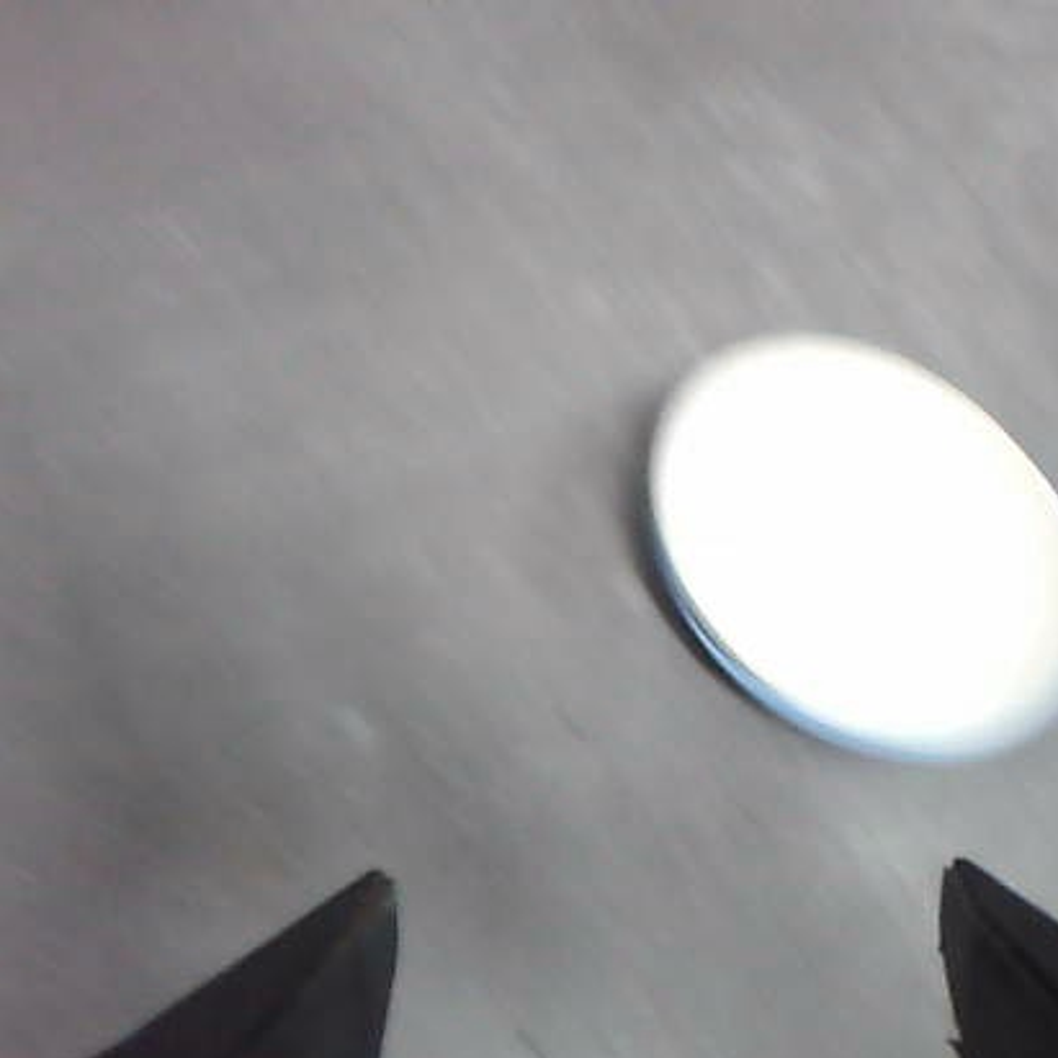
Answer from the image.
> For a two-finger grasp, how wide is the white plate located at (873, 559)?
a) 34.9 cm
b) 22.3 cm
b)
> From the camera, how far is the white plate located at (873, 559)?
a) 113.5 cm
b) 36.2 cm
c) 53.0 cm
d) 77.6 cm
c)
